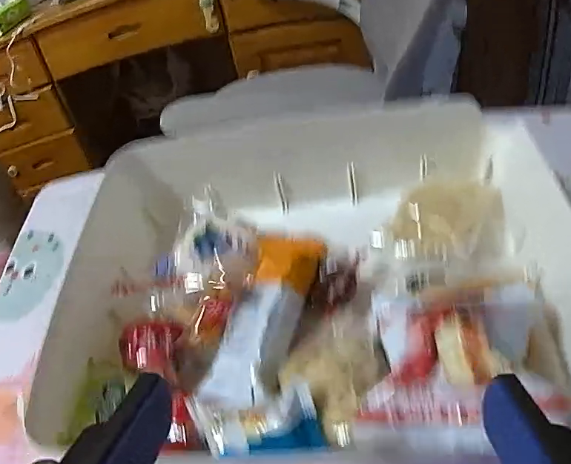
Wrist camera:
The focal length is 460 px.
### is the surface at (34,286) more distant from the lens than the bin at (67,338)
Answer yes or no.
yes

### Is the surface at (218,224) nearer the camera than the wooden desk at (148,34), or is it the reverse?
surface at (218,224)

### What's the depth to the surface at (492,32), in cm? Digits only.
69.5

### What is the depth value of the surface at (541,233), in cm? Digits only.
26.3

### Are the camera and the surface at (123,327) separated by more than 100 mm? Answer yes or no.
yes

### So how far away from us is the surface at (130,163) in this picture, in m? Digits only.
0.351

